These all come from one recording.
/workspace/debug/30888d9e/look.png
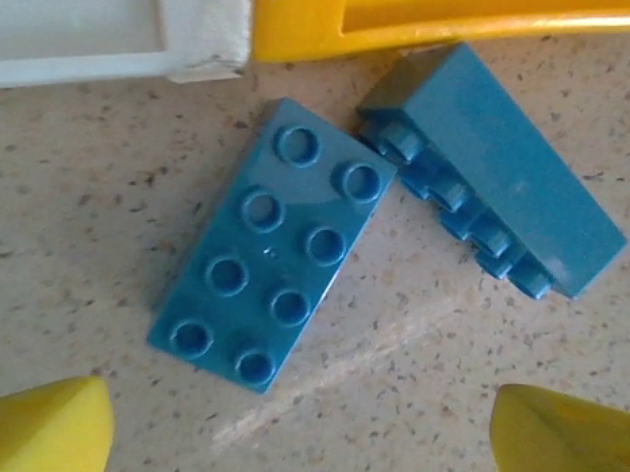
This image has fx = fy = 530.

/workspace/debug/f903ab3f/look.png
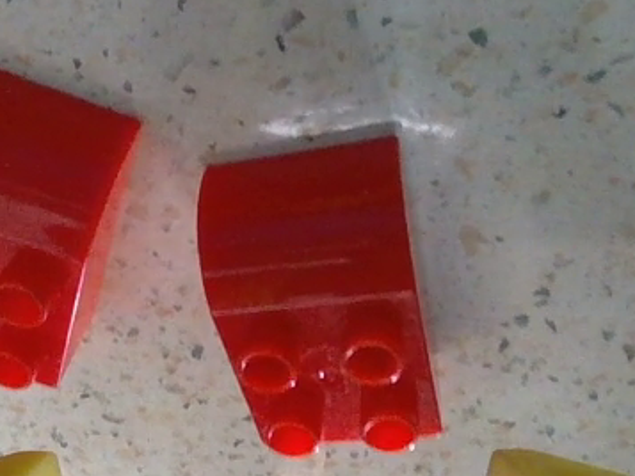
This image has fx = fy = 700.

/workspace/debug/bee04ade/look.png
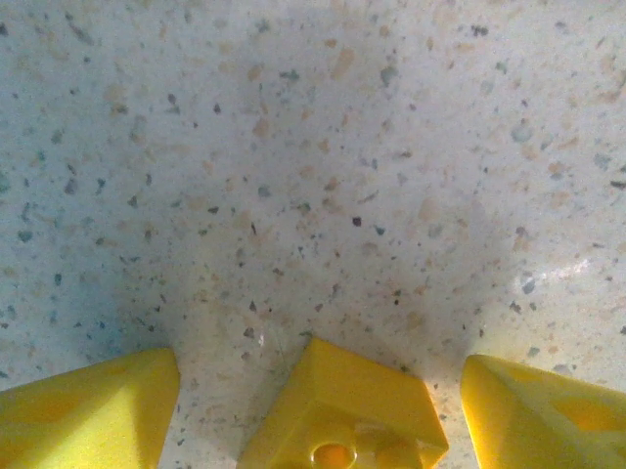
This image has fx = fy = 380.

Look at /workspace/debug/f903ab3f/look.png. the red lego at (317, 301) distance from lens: 10.2 centimetres.
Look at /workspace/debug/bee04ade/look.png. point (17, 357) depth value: 9.2 centimetres.
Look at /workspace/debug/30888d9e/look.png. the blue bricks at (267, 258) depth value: 11.8 centimetres.
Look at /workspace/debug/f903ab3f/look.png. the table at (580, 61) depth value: 9.9 centimetres.
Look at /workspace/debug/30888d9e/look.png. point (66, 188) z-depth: 12.4 centimetres.
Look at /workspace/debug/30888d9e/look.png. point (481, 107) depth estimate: 11.0 centimetres.
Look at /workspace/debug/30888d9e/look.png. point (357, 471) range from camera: 16.0 centimetres.
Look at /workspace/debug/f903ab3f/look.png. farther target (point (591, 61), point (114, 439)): Point (114, 439).
